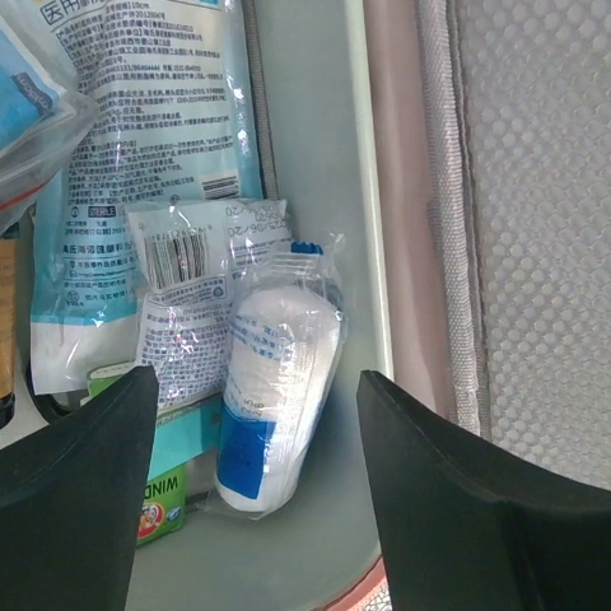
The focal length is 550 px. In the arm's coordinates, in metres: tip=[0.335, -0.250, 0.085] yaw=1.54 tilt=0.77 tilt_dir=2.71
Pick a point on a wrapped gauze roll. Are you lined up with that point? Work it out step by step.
Wrapped gauze roll: pixel (279, 382)
Spot straight below the gripper: (221, 347)
Gap right in the picture ≈ 0.016 m
Gap up in the picture ≈ -0.011 m
Picture right, in the arm's axes = (cos(yaw), sin(yaw)) = (cos(1.54), sin(1.54)) = (0.031, 1.000)
Picture up, in the arm's axes = (-sin(yaw), cos(yaw)) = (-1.000, 0.031)
Move = gap right × picture right + gap up × picture up = 0.016 × (0.031, 1.000) + (-0.011) × (-1.000, 0.031) = (0.011, 0.016) m
Target = tip + move = (0.335, -0.250) + (0.011, 0.016) = (0.346, -0.234) m
Distance to move = √(0.011² + 0.016²) = 0.019 m
Lined up (within 0.02 m)? 0.019 < 0.02, so yes
